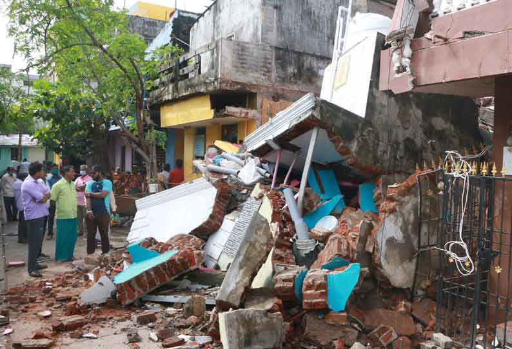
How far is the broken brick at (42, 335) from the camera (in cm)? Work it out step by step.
Edges: (33, 335), (51, 334)
Physical span ≈ 19.0 cm
Apparent span = √((51 - 33)² + (335 - 334)²) = 18 px
Focal length ≈ 440 px
Distance = focal length · physical span / apparent span = 440 · 19.0 / 18 = 464.4 cm
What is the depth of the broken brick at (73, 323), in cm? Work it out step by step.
Edges: (62, 324), (87, 320)
Physical span ≈ 28.2 cm
Apparent span = √((87 - 62)² + (324 - 320)²) = 25 px
Distance = focal length · physical span / apparent span = 440 · 28.2 / 25 = 496.3 cm
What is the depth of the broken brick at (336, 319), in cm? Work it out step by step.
Edges: (325, 318), (347, 318)
Physical span ≈ 23.6 cm
Apparent span = 347 - 325 = 22 px
Distance = focal length · physical span / apparent span = 440 · 23.6 / 22 = 472.0 cm
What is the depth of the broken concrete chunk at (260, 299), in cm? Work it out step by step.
Edges: (244, 297), (278, 300)
Physical span ≈ 34.9 cm
Apparent span = √((278 - 244)² + (300 - 297)²) = 34 px
Distance = focal length · physical span / apparent span = 440 · 34.9 / 34 = 451.6 cm
